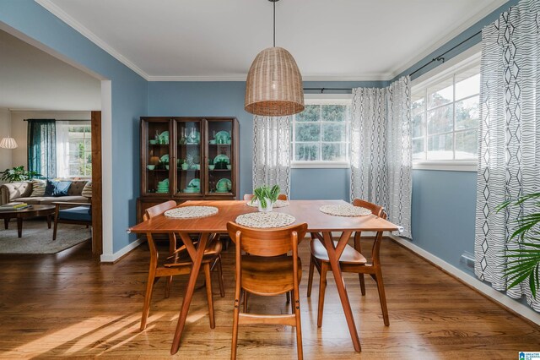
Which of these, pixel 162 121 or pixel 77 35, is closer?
pixel 77 35

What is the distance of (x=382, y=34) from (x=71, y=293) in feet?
12.6

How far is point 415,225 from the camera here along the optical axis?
10.4 ft

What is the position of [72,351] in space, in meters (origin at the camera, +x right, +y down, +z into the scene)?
(-1.19, 1.04, 1.53)

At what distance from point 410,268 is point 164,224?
2.56 meters

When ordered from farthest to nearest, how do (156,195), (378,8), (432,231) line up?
(156,195) → (432,231) → (378,8)

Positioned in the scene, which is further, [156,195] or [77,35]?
[156,195]

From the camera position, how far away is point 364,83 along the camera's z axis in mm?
3805

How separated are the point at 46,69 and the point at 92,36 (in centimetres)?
172

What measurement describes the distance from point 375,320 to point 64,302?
2.43m

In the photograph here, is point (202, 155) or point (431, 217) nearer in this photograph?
point (431, 217)

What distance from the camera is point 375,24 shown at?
7.98ft

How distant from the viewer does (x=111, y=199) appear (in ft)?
9.53

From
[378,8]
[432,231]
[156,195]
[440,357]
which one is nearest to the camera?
[440,357]

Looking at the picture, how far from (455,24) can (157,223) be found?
10.5 feet

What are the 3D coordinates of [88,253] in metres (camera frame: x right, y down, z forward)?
(-2.31, 0.93, 3.20)

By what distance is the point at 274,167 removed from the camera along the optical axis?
373 cm

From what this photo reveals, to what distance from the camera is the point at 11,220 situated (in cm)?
488

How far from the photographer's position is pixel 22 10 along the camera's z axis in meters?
1.86

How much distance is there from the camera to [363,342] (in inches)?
62.6

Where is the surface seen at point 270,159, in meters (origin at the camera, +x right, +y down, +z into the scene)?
(0.01, -0.31, 3.72)

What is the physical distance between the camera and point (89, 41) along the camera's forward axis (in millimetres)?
2582

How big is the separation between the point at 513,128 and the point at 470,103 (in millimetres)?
724
